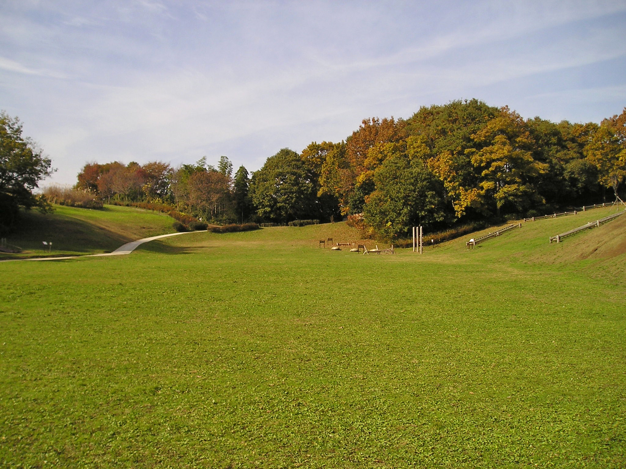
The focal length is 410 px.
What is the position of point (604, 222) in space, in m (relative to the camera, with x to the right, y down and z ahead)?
(21.53, -0.89, 30.38)

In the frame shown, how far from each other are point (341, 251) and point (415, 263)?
1614 centimetres

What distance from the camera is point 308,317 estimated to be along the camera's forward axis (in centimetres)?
1292

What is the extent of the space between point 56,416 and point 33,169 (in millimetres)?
35523

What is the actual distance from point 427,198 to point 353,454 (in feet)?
136

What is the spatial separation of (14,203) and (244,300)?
97.1ft

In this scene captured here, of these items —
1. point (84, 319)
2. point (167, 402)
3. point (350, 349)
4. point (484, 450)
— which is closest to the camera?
point (484, 450)

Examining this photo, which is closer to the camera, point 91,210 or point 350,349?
point 350,349

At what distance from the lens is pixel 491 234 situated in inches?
1575

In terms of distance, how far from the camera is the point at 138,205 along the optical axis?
7275cm

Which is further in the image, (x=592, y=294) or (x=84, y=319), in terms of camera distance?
(x=592, y=294)

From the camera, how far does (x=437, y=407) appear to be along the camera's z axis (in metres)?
6.80

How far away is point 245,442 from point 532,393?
16.9 feet

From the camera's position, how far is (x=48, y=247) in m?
29.4

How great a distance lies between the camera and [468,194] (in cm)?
4666

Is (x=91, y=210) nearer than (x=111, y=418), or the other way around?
(x=111, y=418)

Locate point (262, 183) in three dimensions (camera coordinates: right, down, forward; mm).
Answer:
(-8798, -8904, 71000)

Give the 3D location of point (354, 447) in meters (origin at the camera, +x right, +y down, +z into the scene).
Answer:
(0.56, 2.90, 5.58)

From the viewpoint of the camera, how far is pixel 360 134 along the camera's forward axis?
58.2 m

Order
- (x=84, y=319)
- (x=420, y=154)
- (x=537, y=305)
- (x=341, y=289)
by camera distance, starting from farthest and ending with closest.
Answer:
1. (x=420, y=154)
2. (x=341, y=289)
3. (x=537, y=305)
4. (x=84, y=319)

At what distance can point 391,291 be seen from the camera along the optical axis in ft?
55.4

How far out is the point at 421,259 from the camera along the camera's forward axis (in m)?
29.8

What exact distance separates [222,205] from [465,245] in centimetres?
4500
